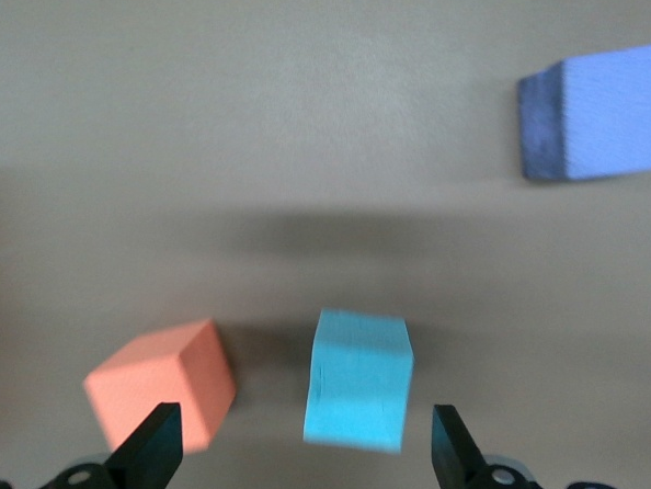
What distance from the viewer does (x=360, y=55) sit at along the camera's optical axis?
26.3cm

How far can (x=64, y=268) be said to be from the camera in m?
0.304

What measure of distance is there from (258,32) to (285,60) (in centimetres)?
2.4

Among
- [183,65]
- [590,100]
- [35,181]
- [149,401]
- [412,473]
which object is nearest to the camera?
[590,100]

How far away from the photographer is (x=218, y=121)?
27.7 cm

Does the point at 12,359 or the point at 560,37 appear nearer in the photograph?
the point at 560,37

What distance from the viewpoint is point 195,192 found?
0.286 metres

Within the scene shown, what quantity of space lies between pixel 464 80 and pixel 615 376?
0.755 ft

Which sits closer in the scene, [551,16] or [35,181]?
[551,16]

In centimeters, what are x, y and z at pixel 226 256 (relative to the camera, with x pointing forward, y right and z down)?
(29.3, -6.8, 0.8)

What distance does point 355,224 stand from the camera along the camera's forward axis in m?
0.283

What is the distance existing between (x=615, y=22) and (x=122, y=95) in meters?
0.307

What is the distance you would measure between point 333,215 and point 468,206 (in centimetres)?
8.8

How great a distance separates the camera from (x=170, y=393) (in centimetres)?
24.7

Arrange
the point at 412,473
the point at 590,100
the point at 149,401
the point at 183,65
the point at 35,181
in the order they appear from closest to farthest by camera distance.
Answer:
1. the point at 590,100
2. the point at 149,401
3. the point at 183,65
4. the point at 35,181
5. the point at 412,473

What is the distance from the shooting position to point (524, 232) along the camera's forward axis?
276 millimetres

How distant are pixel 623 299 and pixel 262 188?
10.02 inches

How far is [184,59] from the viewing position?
0.889ft

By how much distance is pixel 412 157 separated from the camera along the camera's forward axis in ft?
0.893

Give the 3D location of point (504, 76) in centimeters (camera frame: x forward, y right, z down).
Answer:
(25.9, 11.0, -10.3)

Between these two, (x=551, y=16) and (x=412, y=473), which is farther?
(x=412, y=473)

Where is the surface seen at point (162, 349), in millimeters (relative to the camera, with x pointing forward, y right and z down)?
(264, -101, 65)

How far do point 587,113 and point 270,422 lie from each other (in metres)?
0.284
